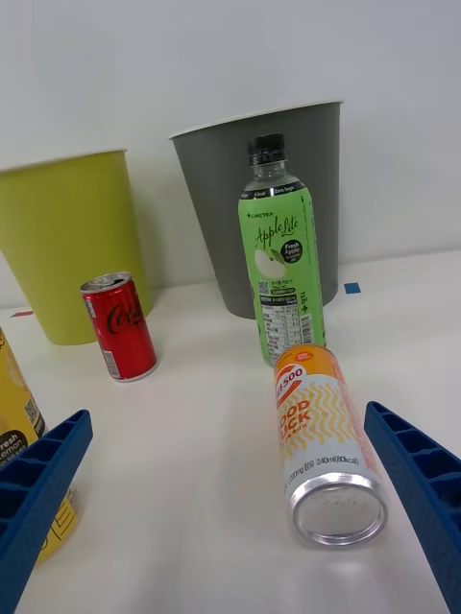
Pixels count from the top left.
[request] What size is the short red can @ (119,325) along its longest edge?
[reply] about 11.1 cm
[request] Which one is closer to the lens, the light green bin @ (67,241) or the slim orange-and-white can @ (324,439), in this image?
[reply] the slim orange-and-white can
[request] Which one is closer to the lens, the green bottle @ (282,258) or the short red can @ (119,325), in this image?
[reply] the green bottle
[request] Width across the short red can @ (119,325), please.
[reply] about 5.0 cm
[request] What's the 3D distance the short red can @ (119,325) to the green bottle @ (282,258)?
[reply] about 17.1 cm
[request] What's the distance from my viewpoint to the gray bin @ (217,192)?
[reply] about 40.9 cm
